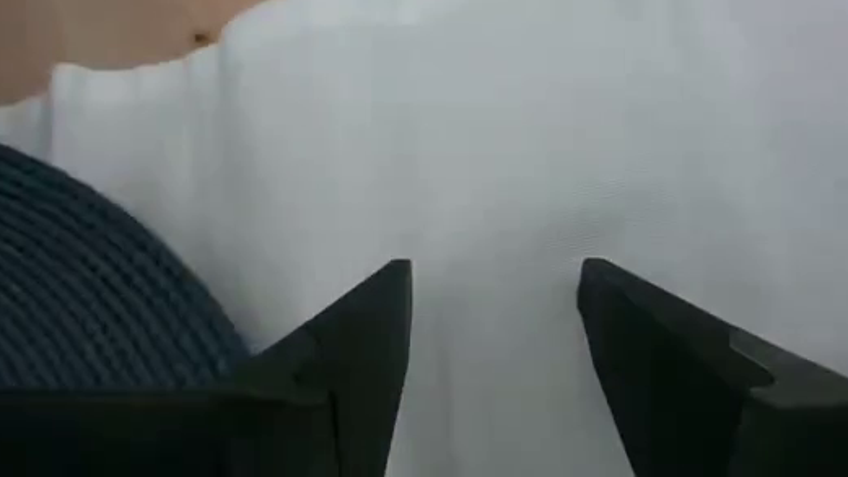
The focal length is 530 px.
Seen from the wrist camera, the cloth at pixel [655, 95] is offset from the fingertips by thirty-eight millimetres right.
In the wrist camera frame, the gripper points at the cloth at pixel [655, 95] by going up.
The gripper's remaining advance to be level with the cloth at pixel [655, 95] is twenty-four millimetres.
